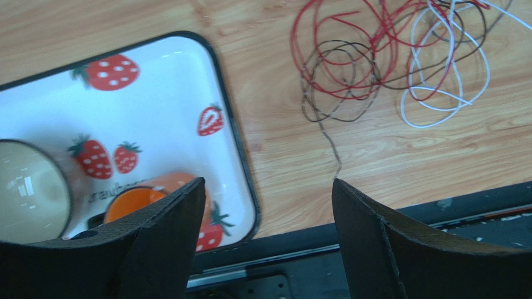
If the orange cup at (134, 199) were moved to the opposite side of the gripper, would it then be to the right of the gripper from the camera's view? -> Yes.
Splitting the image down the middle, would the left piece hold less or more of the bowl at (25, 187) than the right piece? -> More.
